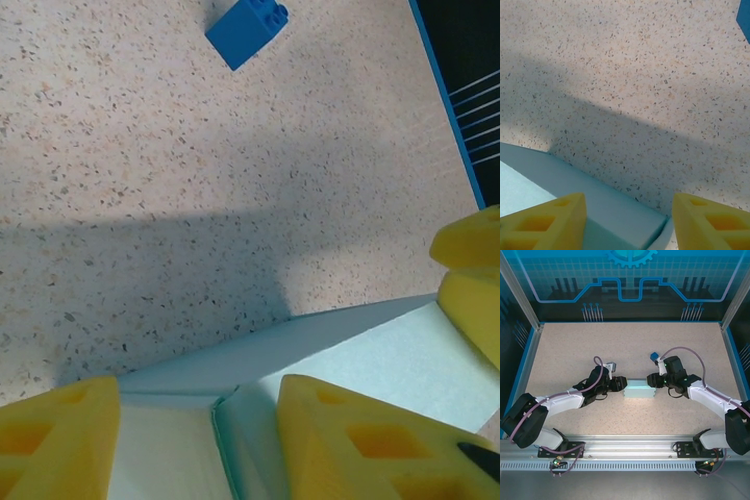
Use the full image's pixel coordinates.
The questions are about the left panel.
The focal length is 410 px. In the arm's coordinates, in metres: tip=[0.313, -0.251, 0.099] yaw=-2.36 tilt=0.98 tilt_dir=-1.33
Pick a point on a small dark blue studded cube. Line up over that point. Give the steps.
Small dark blue studded cube: pixel (246, 29)
Where the gripper would land: (197, 398)
Gap right in the picture ~ 0.089 m
Gap up in the picture ~ 0.222 m
Picture right, in the arm's axes = (cos(yaw), sin(yaw)) = (cos(-2.36), sin(-2.36)) = (-0.710, -0.704)
Picture up, in the arm's axes = (-sin(yaw), cos(yaw)) = (0.704, -0.710)
Move = gap right * picture right + gap up * picture up = 0.089 * (-0.710, -0.704) + 0.222 * (0.704, -0.710) = (0.093, -0.220) m
New position = tip + move = (0.313, -0.251) + (0.093, -0.220) = (0.406, -0.471) m
Distance to move = sqrt(0.093**2 + (-0.220)**2) = 0.239 m
Lined up to begin with (within 0.02 m)? 0.239 >= 0.02, so no
